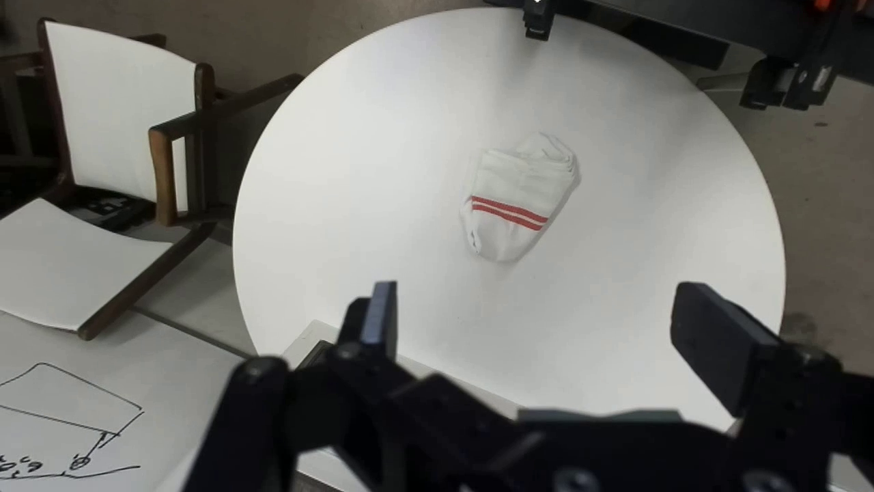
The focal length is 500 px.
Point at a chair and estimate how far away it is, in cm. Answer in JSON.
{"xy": [123, 117], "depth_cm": 137.5}
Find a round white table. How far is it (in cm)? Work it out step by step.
Pixel: (382, 170)
Opposite edges: (253, 150), (785, 274)
Size in the image = √((785 − 253)² + (274 − 150)²) = 546 px
Real size ≈ 90.7 cm
Distance from the camera = focal length × real size / size in the image = 500 × 90.7 / 546 = 83.1 cm
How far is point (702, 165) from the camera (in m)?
0.74
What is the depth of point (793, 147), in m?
1.40
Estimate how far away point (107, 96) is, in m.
1.36
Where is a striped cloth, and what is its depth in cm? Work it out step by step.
Pixel: (519, 185)
Opposite edges: (474, 251), (552, 136)
Size in the image = √((552 − 474)² + (251 − 136)²) = 139 px
Real size ≈ 22.3 cm
Distance from the camera = focal length × real size / size in the image = 500 × 22.3 / 139 = 80.2 cm
